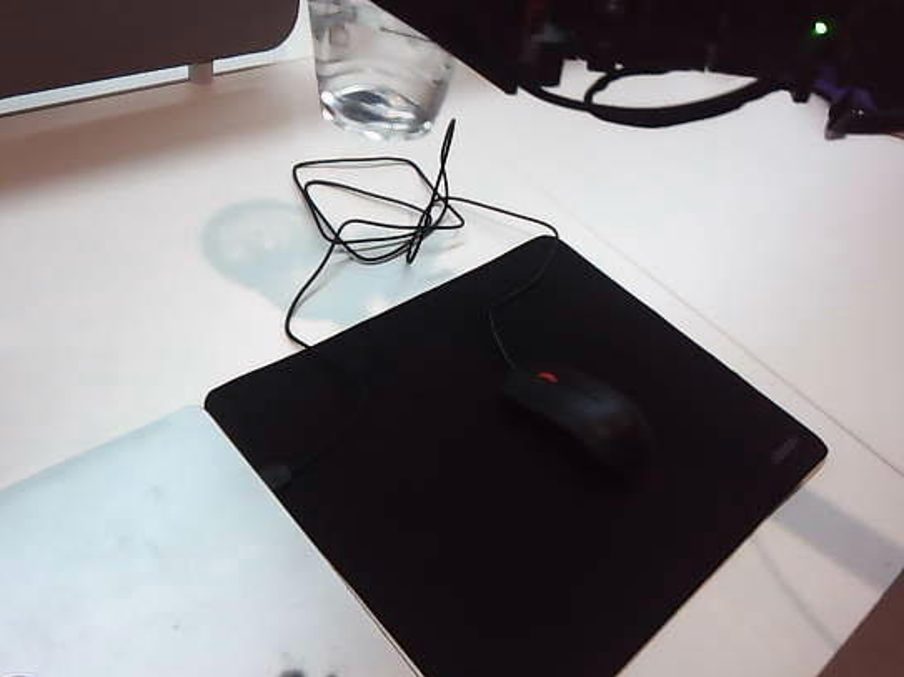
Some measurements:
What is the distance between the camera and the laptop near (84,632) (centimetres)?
36.6 centimetres
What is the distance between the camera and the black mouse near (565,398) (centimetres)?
51.3 centimetres
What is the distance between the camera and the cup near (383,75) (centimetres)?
37.0 centimetres
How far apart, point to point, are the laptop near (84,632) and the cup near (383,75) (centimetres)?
30.7 centimetres
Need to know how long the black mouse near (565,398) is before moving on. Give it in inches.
3.9 inches
